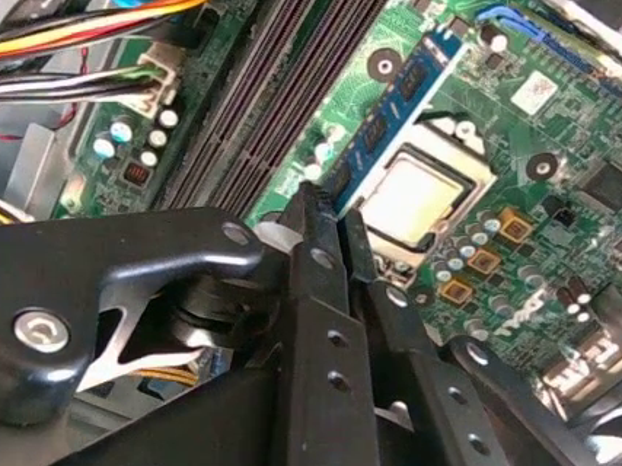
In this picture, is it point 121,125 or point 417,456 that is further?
point 121,125

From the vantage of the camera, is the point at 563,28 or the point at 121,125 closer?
the point at 563,28

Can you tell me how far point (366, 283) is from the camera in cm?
13.1

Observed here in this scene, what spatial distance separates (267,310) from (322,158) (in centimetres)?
11.5

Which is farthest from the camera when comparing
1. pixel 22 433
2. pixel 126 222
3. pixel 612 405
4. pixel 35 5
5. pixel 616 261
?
pixel 616 261

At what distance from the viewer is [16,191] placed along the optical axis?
23.0 cm

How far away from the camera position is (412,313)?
0.126 m

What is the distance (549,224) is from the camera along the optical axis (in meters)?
0.242

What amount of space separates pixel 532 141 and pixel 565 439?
5.52 inches

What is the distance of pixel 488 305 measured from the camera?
26.3 centimetres

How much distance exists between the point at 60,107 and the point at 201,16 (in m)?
0.075

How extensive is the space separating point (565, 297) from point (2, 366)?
0.796 ft

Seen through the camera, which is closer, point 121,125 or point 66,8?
point 66,8

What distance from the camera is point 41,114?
0.721ft

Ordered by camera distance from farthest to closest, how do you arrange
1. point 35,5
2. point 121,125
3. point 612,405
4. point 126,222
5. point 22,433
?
point 612,405
point 121,125
point 35,5
point 126,222
point 22,433

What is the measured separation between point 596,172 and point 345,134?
0.099 metres

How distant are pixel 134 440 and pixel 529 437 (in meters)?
0.073

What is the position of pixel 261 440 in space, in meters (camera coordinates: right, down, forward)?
(-0.007, 0.028, 0.076)

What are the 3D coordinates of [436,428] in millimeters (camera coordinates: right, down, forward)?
(19, 29, 86)

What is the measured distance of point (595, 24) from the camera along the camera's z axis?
0.131 meters

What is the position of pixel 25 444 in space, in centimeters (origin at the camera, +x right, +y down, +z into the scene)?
(-3.5, 2.6, 6.7)

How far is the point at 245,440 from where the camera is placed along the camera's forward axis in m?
0.075

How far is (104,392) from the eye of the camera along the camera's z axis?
30.2cm
